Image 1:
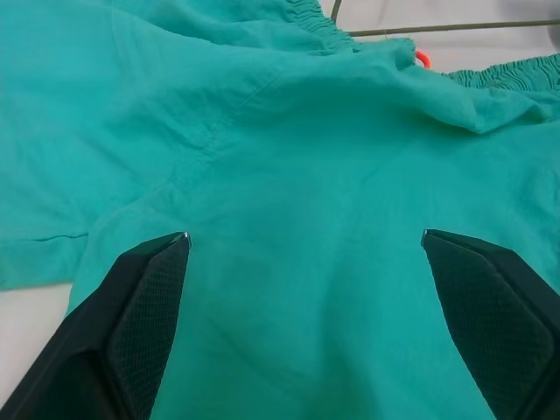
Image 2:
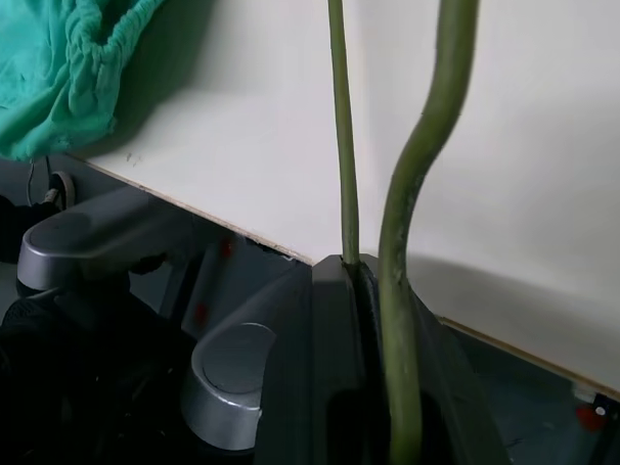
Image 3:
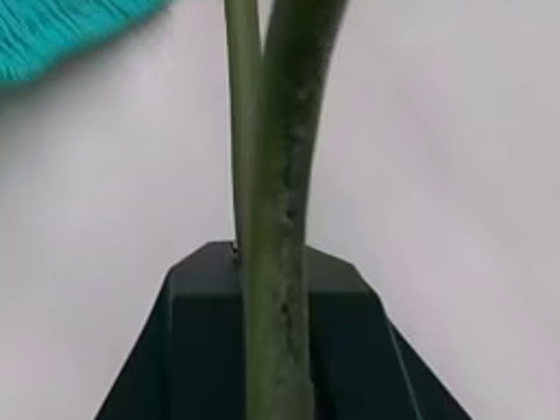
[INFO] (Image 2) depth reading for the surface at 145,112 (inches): 6.9
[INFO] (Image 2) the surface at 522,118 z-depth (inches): 4.0
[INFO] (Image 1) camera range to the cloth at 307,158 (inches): 7.4
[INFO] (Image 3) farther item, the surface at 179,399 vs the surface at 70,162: surface at 70,162
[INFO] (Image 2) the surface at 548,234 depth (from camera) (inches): 3.9
